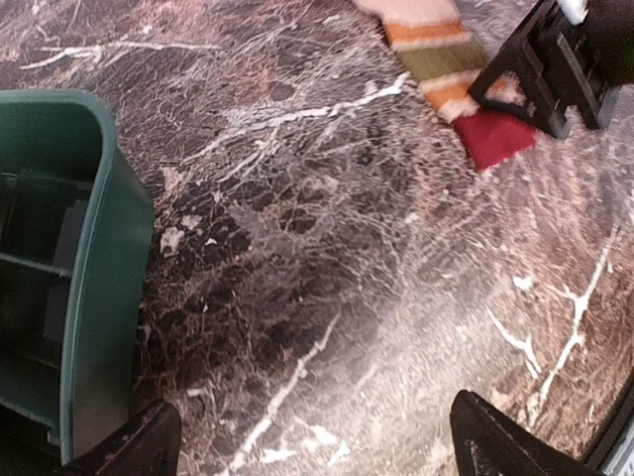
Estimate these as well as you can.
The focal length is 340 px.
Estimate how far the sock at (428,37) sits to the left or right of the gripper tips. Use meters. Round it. Right by 0.09 meters
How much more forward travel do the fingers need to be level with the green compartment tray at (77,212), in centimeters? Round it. Approx. 9 centimeters
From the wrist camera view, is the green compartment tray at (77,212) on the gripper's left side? Yes
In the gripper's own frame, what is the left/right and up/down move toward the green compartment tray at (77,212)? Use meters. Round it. Left by 0.14 meters, up by 0.03 meters
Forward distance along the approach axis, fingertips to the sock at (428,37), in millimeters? Approx. 203 millimeters
